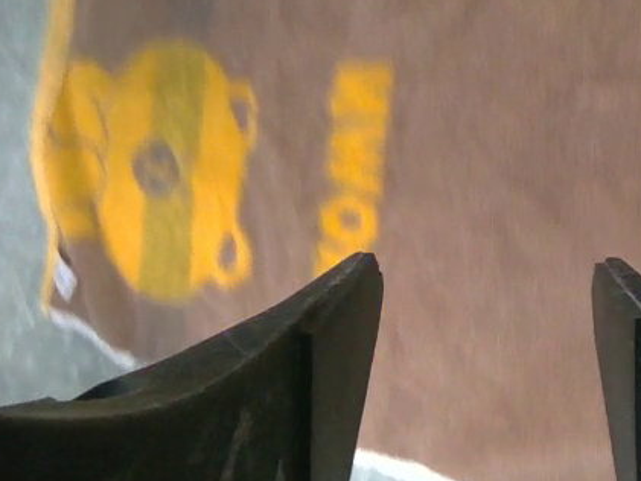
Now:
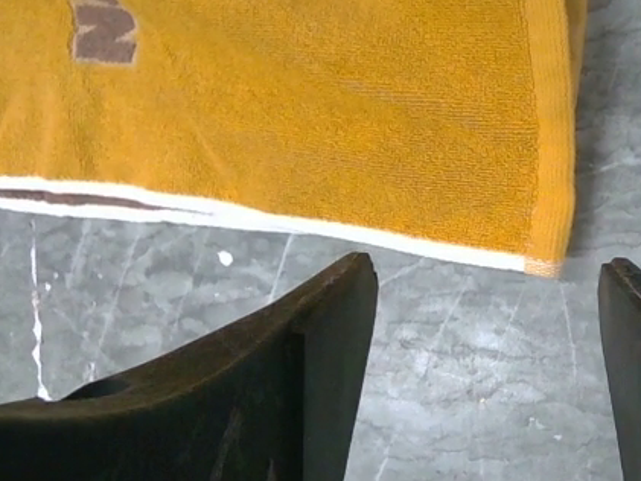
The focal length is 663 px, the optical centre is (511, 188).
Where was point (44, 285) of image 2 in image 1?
hidden
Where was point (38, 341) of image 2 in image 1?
hidden
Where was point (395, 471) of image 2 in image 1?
out of view
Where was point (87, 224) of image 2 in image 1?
hidden
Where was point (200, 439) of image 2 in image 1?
on the gripper
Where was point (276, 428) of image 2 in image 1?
on the gripper
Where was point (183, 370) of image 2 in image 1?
on the gripper
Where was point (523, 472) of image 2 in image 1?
out of view
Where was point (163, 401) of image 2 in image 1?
on the gripper
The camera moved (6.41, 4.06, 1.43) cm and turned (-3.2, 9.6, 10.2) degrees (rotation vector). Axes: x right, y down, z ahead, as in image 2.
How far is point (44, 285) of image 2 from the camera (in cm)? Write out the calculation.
In image 1: hidden, so can't triangulate
Depth by eye: about 32.2 cm
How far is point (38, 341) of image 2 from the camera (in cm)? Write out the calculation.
In image 1: hidden, so can't triangulate
Depth by eye: about 32.8 cm
